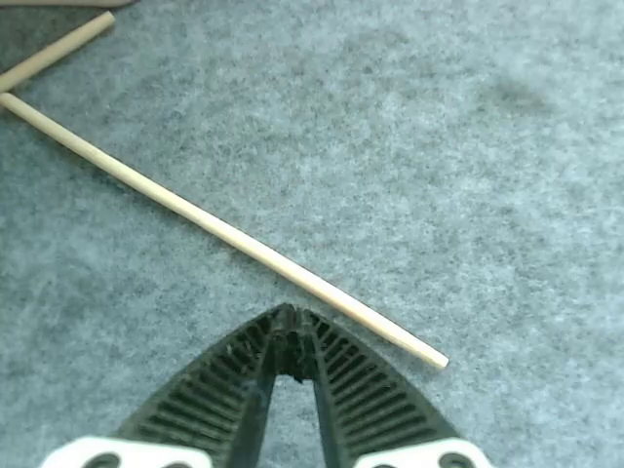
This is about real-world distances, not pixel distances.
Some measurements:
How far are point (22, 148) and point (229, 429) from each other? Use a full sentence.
Measured point to point, point (22, 148) and point (229, 429) are 15.0 cm apart.
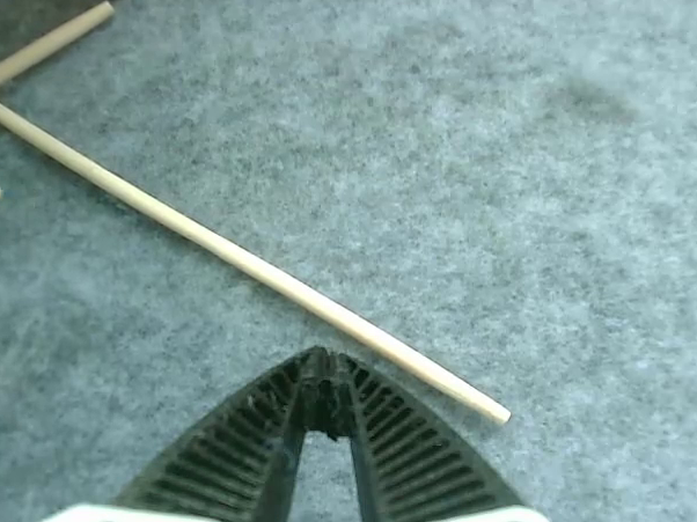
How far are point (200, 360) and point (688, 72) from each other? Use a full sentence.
Measured point to point, point (200, 360) and point (688, 72) are 17.7 cm apart.
